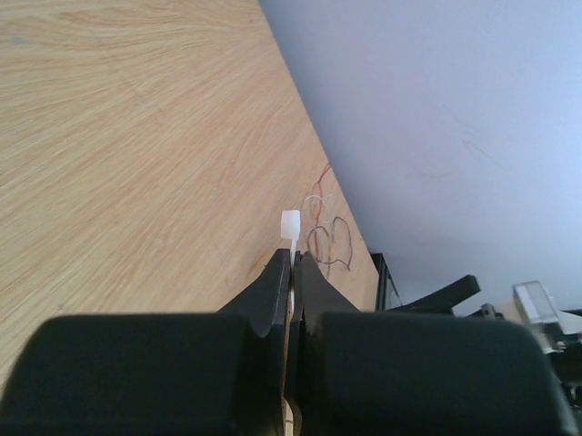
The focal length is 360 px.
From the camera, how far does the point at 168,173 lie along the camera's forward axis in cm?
31.7

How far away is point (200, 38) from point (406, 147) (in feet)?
1.52

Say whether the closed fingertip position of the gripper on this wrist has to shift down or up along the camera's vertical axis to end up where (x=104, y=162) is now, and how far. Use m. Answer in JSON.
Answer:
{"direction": "up", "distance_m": 0.060}

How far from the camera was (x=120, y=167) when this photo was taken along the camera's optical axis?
273mm

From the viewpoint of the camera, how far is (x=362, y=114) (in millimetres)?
704

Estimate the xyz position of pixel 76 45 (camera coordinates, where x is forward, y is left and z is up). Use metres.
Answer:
(0.262, 0.160, 0.129)

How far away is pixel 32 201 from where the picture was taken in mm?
212

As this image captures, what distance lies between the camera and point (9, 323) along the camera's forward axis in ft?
0.62

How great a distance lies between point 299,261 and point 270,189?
35.5cm

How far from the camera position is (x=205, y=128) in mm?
378

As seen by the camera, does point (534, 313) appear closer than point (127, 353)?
No

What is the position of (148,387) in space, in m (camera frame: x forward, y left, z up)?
(0.030, 0.012, -0.015)

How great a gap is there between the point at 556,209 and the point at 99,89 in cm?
81.9

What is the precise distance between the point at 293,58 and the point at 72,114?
51.3cm

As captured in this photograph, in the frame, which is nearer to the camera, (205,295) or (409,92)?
(205,295)

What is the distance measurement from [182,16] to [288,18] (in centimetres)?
31.1

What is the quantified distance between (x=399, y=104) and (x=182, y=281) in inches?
21.60

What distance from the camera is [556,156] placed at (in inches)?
25.86

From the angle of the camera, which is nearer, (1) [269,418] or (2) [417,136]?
(1) [269,418]

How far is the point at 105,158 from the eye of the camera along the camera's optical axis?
26.3 centimetres

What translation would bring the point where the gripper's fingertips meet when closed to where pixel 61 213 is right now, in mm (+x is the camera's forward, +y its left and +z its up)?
(76, 141, 22)

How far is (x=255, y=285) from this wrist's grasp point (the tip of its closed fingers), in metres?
0.05

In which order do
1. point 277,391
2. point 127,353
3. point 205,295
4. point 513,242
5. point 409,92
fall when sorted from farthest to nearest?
point 513,242, point 409,92, point 205,295, point 277,391, point 127,353

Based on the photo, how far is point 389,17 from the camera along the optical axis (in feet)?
1.96

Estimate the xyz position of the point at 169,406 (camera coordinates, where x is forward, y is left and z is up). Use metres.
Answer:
(0.030, 0.010, -0.016)

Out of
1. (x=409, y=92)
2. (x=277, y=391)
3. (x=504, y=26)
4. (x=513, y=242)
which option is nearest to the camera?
(x=277, y=391)

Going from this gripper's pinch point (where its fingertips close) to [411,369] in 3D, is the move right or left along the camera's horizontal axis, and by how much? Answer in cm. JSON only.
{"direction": "right", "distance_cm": 1.7}
